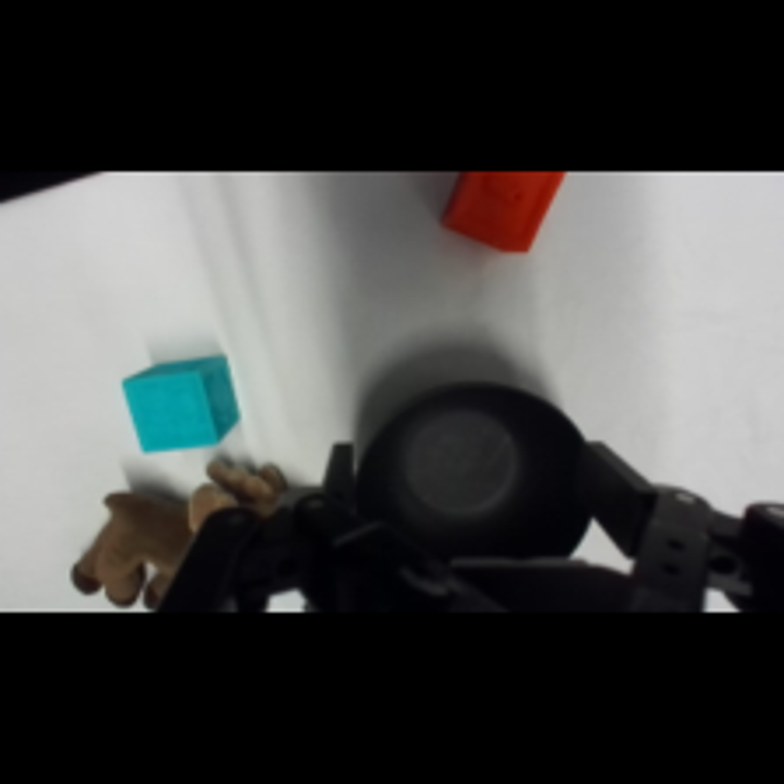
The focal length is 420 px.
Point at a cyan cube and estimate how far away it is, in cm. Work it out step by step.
Location: (176, 407)
Opposite edges: (175, 367), (189, 446)
Span in pixels = √((189 - 175)² + (446 - 367)²) = 80 px
Physical span ≈ 5.8 cm
Distance = focal length · physical span / span in pixels = 420 · 5.8 / 80 = 30.4 cm
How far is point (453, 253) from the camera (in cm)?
31.6
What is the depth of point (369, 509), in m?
0.327
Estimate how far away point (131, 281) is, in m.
0.322
